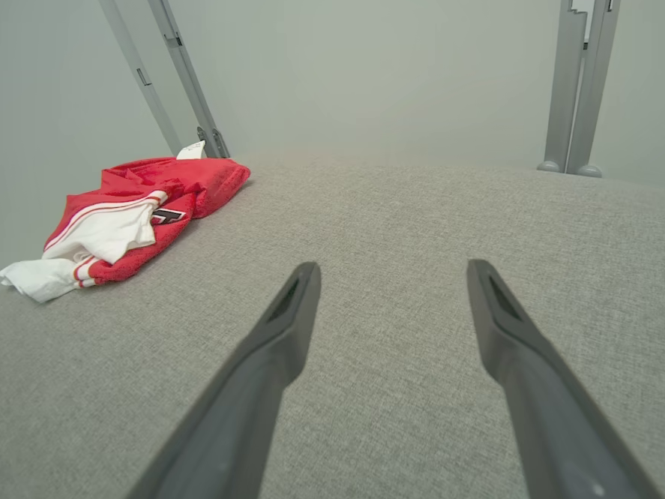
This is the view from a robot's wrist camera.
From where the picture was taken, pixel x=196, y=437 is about 6.3 cm away.
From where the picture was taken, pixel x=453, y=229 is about 27.5 cm away.
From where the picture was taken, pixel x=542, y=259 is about 22.7 cm away.
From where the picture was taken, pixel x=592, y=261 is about 21.6 cm away.
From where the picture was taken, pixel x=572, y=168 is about 58.2 cm away.
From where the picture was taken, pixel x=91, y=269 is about 32.1 cm away.
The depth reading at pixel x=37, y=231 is 76.9 cm.
